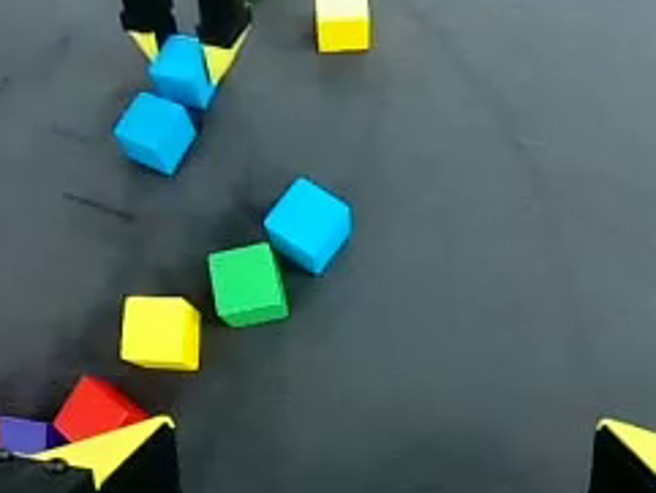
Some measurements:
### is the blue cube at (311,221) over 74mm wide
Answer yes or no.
no

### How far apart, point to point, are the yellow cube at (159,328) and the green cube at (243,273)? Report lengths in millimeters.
approximately 47mm

